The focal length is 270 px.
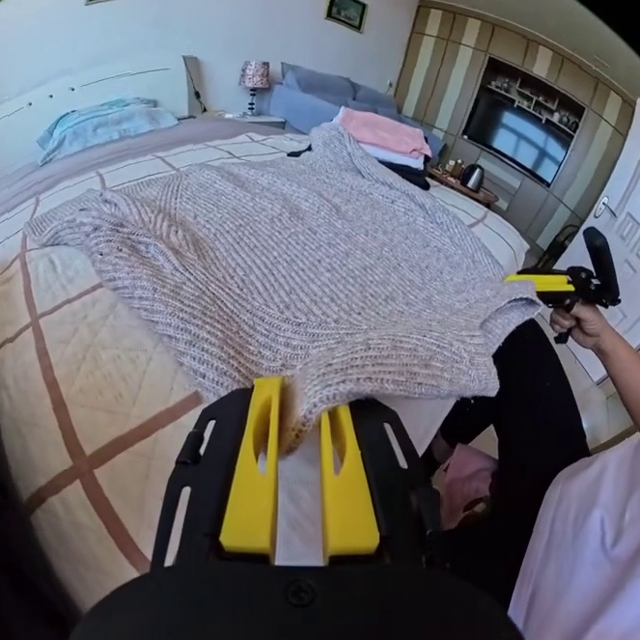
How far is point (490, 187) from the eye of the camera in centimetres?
319.1

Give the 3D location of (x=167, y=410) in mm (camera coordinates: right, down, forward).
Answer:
(-118, 66, 178)

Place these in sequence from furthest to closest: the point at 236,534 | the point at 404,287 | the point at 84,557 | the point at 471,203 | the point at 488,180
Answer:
1. the point at 488,180
2. the point at 471,203
3. the point at 404,287
4. the point at 84,557
5. the point at 236,534

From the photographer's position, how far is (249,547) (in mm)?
48

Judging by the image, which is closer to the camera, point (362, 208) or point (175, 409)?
point (175, 409)

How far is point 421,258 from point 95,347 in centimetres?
44.5

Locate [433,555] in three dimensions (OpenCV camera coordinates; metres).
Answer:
(0.031, 0.056, 0.047)

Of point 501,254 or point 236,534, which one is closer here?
point 236,534

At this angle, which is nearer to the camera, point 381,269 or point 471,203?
point 381,269

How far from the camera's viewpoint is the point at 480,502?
39.6 cm

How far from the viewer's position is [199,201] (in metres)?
0.427

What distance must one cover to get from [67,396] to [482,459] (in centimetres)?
73.9

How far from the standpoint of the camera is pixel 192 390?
0.196 meters

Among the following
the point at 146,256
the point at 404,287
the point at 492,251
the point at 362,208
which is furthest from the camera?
the point at 492,251

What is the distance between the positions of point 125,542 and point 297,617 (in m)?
0.169

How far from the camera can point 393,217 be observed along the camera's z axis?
509 millimetres

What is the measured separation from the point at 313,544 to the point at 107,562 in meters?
0.150

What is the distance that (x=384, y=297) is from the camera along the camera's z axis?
0.323 meters

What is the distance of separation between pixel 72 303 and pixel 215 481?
12.37 inches

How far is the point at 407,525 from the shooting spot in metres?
0.056

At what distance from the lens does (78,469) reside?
12.4cm

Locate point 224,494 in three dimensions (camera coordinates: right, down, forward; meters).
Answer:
(-0.026, 0.048, 0.061)

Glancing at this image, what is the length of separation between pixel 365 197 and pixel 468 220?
35.7cm
